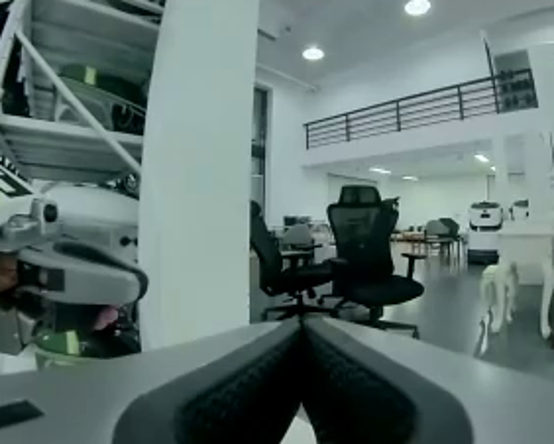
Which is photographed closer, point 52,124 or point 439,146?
point 52,124

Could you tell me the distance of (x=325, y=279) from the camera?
2285 mm

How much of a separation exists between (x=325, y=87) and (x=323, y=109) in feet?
2.03

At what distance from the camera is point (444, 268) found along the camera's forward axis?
14.240 feet

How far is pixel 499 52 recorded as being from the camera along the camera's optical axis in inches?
189.56

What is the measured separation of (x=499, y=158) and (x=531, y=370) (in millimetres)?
4674

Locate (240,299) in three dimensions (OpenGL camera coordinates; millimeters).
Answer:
(-103, -219, -843)

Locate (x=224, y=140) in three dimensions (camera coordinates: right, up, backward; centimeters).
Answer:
(-14.8, 22.4, -80.5)

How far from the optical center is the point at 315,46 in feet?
20.52

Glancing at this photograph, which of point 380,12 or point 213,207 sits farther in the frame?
point 380,12

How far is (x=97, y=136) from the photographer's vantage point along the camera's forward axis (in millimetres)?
788

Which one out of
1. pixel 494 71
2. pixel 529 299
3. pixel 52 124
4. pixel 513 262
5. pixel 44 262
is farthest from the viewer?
pixel 494 71

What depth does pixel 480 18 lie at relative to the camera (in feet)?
14.56

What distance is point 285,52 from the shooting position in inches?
253.39

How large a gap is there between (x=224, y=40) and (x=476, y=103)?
241.22 inches

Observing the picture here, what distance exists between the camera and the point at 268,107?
23.178ft

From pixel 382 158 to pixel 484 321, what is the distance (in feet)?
15.80

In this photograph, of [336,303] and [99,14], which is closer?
[99,14]

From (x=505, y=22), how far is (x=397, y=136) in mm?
3564

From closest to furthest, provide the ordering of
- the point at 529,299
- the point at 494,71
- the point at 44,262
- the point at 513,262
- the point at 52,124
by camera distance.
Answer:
1. the point at 44,262
2. the point at 52,124
3. the point at 513,262
4. the point at 529,299
5. the point at 494,71

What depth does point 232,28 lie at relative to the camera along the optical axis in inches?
31.43

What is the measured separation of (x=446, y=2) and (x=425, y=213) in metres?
4.70

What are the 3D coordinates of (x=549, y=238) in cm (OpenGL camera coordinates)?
(186.8, -18.8, -160.2)
